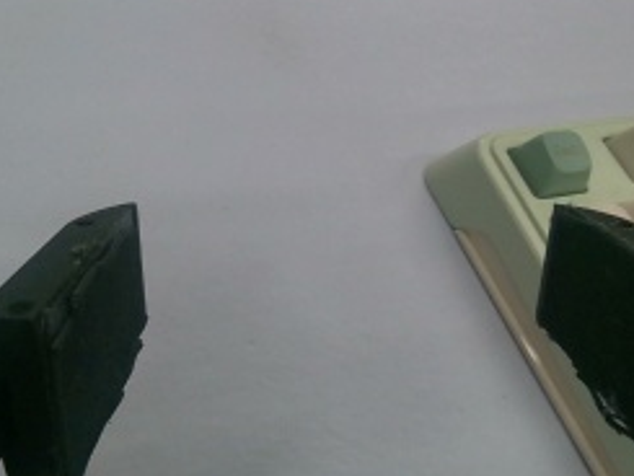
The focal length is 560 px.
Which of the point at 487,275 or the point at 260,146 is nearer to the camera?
the point at 487,275

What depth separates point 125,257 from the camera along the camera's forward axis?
87 mm

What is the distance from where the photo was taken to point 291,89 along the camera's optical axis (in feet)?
0.740

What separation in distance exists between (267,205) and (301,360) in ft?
0.183

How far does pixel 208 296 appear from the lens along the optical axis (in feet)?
0.534

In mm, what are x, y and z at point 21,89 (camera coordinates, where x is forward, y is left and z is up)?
(200, 109, 55)

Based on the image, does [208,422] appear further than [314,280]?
No

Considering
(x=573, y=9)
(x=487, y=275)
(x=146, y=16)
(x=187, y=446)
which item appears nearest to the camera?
(x=187, y=446)

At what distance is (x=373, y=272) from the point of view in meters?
0.179

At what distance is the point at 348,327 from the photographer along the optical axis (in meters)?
0.165

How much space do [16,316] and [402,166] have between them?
165 millimetres

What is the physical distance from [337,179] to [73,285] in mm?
137

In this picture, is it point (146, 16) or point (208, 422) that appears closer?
point (208, 422)

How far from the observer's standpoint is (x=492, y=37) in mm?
276

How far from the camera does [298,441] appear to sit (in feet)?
0.466

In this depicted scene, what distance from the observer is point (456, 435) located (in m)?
0.152

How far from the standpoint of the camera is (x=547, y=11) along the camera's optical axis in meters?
0.300

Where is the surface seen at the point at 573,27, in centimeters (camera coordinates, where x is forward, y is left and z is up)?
(29.4, -13.2, 10.9)

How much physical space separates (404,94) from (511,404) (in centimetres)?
13.3

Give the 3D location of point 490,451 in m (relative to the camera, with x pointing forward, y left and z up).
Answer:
(0.151, -0.045, -0.056)

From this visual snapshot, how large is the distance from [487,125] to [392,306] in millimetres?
102

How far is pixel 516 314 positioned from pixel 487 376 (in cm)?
2.1

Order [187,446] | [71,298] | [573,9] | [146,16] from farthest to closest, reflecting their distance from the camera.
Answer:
[573,9]
[146,16]
[187,446]
[71,298]
